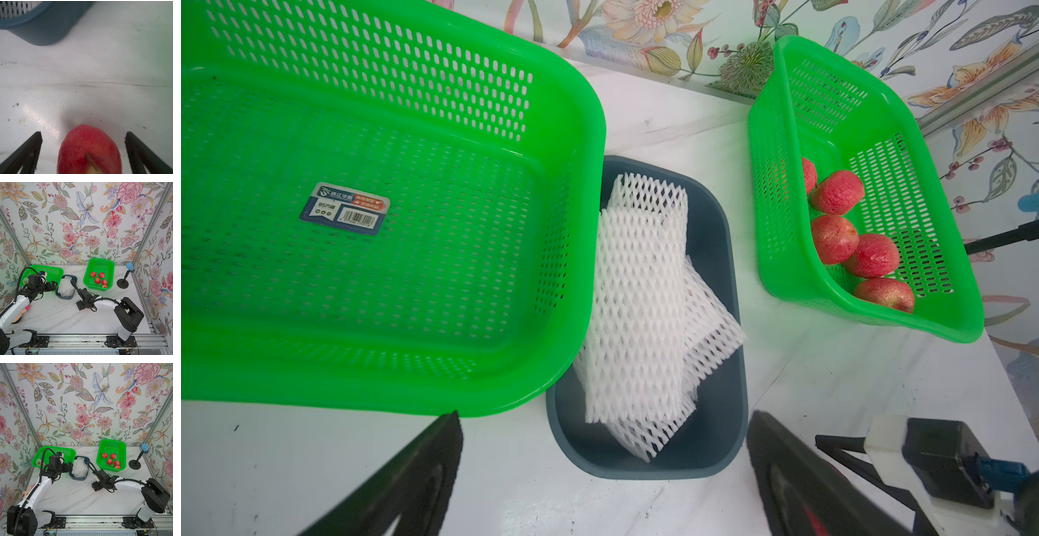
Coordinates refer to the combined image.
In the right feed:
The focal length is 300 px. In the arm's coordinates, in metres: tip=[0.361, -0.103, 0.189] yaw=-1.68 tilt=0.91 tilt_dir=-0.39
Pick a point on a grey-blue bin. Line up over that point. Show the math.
Grey-blue bin: at (719, 418)
Where the gripper would land: (548, 413)
Error right in the picture: about 0.146 m
Error up in the picture: about -0.008 m
Picture right, in the arm's axes = (cos(yaw), sin(yaw)) = (cos(-1.68), sin(-1.68)) = (-0.109, -0.994)
Picture up, in the arm's axes = (-sin(yaw), cos(yaw)) = (0.994, -0.109)
Move = error right * picture right + error up * picture up = 0.146 * (-0.109, -0.994) + (-0.008) * (0.994, -0.109) = (-0.024, -0.144) m
New position = tip + move = (0.361, -0.103) + (-0.024, -0.144) = (0.337, -0.247) m
Length of the move = sqrt((-0.024)^2 + (-0.144)^2) = 0.146 m
Already lined up (within 0.02 m)? 0.146 >= 0.02, so no
